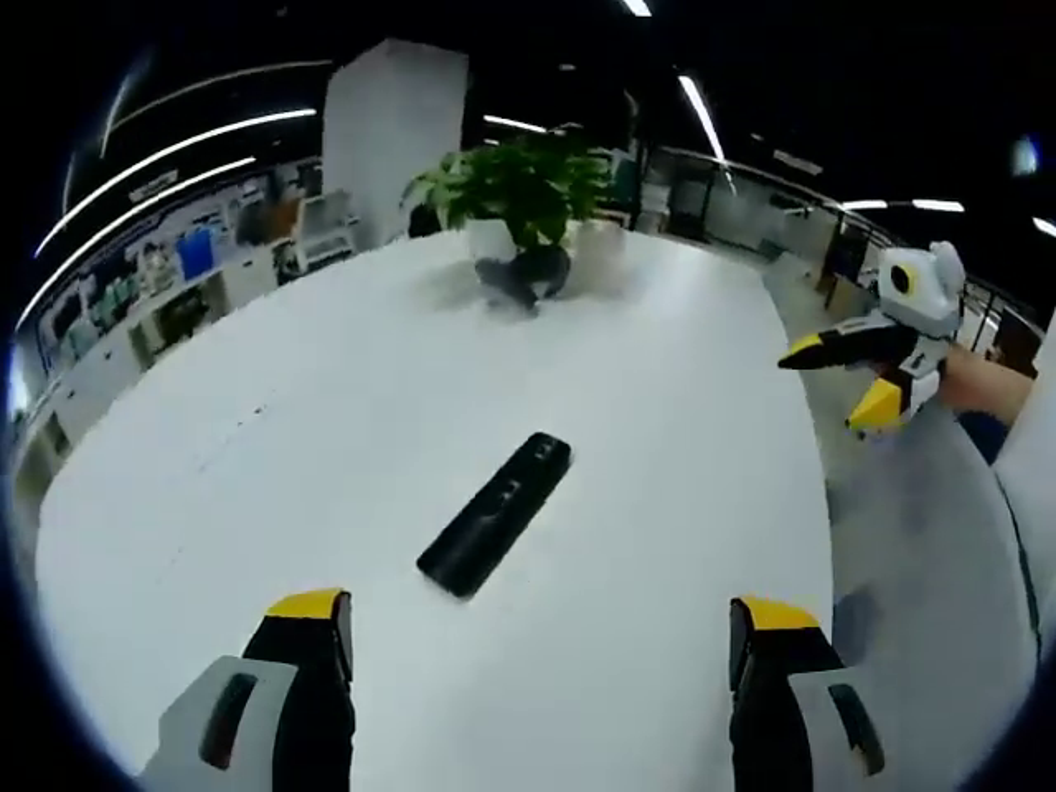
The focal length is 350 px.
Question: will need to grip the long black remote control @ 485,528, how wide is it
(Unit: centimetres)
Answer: 4.2

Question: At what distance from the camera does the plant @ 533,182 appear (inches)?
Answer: 17.8

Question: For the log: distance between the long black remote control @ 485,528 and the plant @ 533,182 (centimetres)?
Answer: 50.1

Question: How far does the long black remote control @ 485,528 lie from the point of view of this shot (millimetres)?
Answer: 223

